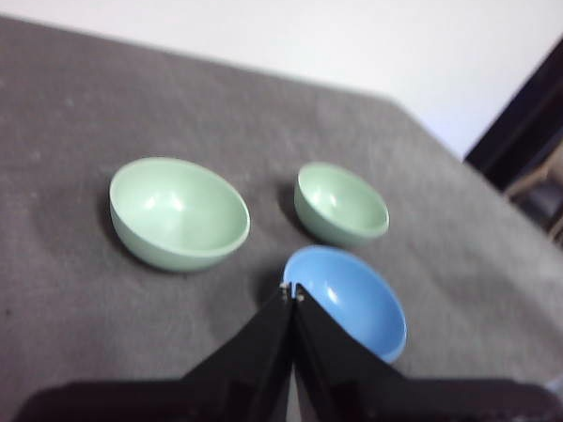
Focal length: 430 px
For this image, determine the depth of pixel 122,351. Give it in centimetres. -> 34.6 centimetres
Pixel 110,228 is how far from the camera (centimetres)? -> 43.3 centimetres
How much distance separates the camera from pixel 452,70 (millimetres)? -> 1213 millimetres
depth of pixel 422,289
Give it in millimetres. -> 590 millimetres
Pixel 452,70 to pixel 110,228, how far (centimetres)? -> 110.4 centimetres
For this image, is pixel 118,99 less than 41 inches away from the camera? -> yep
